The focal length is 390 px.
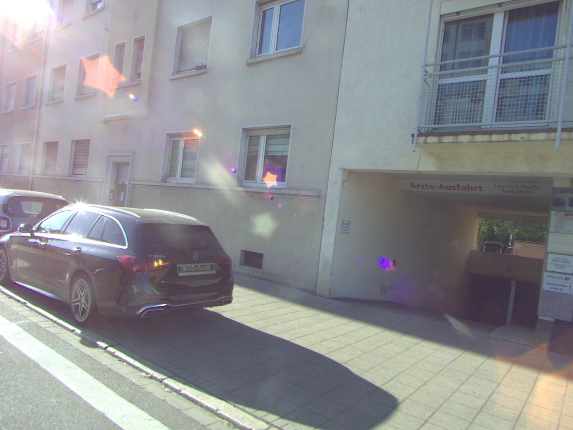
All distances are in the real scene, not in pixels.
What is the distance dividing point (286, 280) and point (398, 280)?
3646 millimetres

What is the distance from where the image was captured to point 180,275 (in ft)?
15.8

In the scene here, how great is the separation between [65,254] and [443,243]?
11601 mm

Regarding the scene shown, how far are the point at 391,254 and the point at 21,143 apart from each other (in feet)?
61.4

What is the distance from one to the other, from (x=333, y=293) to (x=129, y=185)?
8.28 metres

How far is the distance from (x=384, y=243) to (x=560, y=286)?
12.9 feet

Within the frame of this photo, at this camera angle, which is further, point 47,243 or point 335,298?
point 335,298

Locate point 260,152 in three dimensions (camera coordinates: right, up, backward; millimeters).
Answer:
(-622, 1476, -9818)

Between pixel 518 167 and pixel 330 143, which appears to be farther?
pixel 330 143

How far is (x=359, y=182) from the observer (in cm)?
856

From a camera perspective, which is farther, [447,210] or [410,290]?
[447,210]

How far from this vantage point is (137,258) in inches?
179

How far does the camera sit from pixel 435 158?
22.6ft

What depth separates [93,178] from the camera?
14863 mm

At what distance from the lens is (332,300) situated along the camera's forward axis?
7.82 meters

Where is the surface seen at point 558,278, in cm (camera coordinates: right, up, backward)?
(494, -111, -681)

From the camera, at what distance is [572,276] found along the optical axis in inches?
264

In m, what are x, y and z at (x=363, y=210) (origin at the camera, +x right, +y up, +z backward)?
(1.75, 0.10, -8.81)

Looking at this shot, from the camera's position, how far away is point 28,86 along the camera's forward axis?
20.3 metres

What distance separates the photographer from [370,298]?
369 inches

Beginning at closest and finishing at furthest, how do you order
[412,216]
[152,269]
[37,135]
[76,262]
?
[152,269] → [76,262] → [412,216] → [37,135]

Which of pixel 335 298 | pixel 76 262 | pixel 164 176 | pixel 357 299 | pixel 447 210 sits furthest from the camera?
pixel 447 210

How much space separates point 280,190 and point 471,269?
36.3 ft
